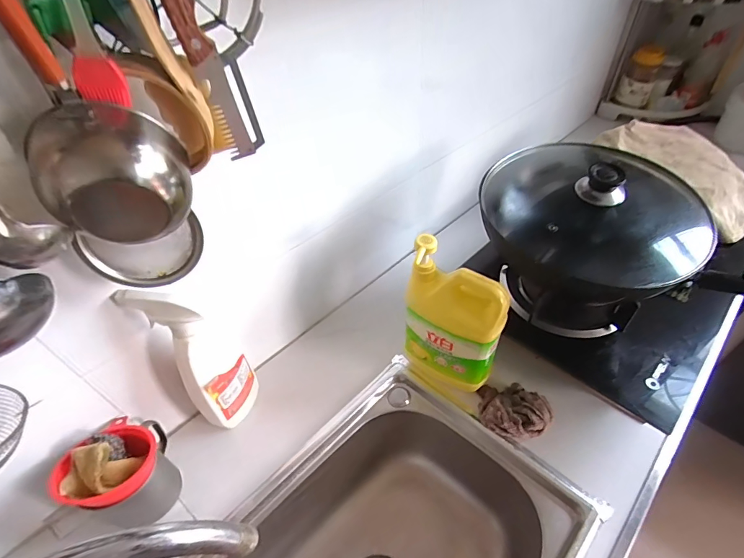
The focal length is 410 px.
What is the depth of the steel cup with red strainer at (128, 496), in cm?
51.2
